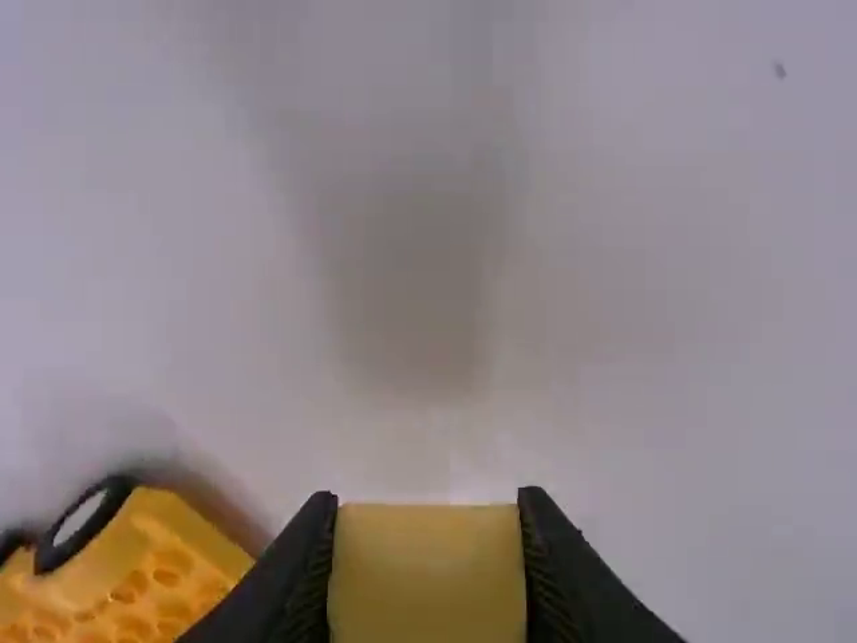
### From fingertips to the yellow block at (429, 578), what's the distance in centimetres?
1.3 centimeters.

